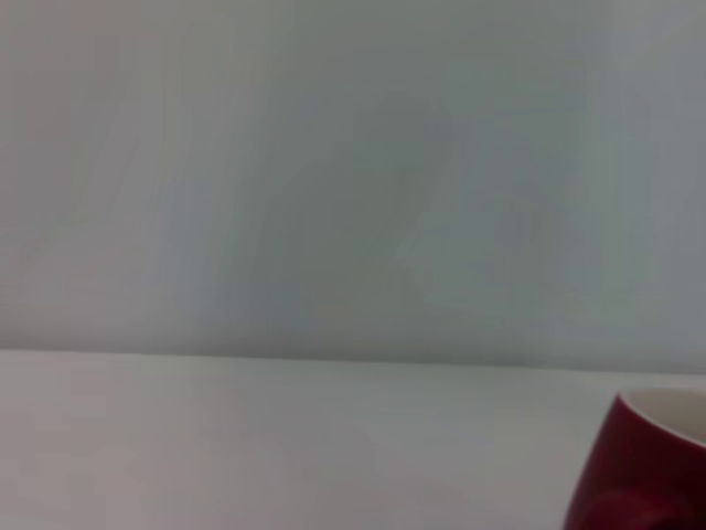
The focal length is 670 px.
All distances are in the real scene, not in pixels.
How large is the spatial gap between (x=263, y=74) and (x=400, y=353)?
0.842 feet

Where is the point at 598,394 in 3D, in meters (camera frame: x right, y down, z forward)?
(0.205, 0.103, 0.549)

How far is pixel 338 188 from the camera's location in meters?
0.52

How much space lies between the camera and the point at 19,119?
44.9 centimetres

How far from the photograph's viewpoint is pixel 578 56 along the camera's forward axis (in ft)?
1.77

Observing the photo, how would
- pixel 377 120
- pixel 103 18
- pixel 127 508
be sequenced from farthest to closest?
pixel 377 120
pixel 103 18
pixel 127 508

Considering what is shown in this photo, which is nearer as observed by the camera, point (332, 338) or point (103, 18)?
point (103, 18)

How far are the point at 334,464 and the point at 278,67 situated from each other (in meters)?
0.28

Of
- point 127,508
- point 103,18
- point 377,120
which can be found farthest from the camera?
point 377,120

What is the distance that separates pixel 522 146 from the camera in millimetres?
551

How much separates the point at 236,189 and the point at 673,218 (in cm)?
39.9

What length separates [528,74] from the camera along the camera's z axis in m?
0.53

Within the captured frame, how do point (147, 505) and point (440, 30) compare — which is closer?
point (147, 505)

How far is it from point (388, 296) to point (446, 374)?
0.258ft

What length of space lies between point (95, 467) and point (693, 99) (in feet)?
1.80

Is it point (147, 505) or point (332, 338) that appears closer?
point (147, 505)

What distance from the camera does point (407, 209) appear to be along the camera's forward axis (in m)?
0.54

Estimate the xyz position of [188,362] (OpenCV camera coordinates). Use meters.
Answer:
(-0.113, 0.068, 0.482)

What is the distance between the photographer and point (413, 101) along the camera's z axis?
51.2 centimetres

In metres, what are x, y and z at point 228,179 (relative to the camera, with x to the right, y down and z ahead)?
(-0.085, -0.065, 0.492)

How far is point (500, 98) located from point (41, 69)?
332mm

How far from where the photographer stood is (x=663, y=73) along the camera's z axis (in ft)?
1.86

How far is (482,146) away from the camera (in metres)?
0.54
